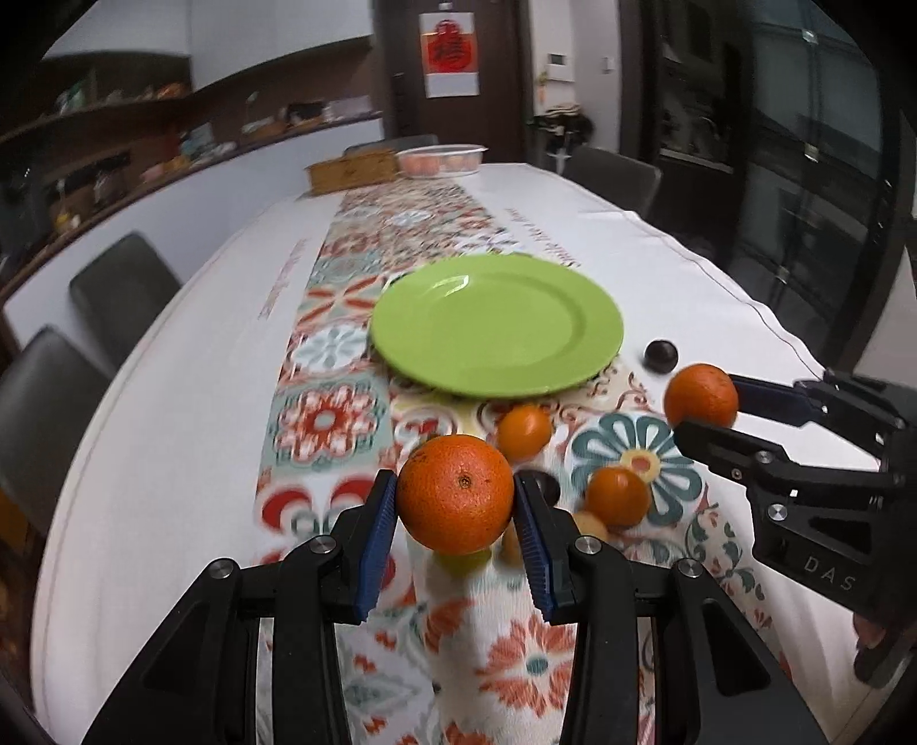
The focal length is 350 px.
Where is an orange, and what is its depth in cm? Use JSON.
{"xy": [453, 497], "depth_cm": 10.3}
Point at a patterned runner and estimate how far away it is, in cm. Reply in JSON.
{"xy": [453, 661], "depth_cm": 13.0}
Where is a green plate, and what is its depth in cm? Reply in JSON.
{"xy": [482, 327], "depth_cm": 30.4}
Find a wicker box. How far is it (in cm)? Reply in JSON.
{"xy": [377, 167], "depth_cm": 84.0}
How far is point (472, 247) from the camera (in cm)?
45.3
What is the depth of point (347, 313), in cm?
34.8
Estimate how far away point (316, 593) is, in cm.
5.8
